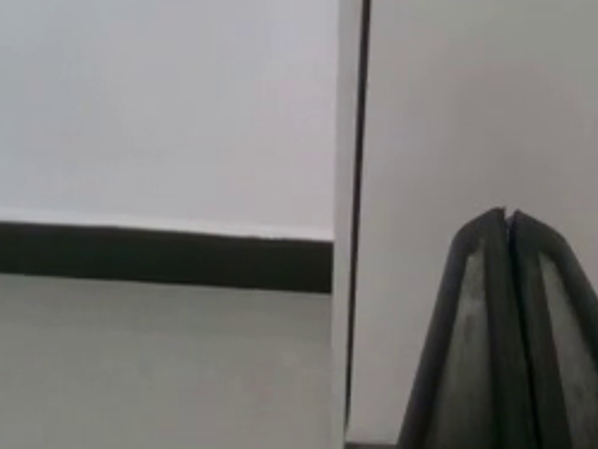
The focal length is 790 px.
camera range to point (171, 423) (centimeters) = 70.7
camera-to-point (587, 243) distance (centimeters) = 38.1
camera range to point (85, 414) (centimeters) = 71.7
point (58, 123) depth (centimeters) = 71.9
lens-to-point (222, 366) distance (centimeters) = 74.8
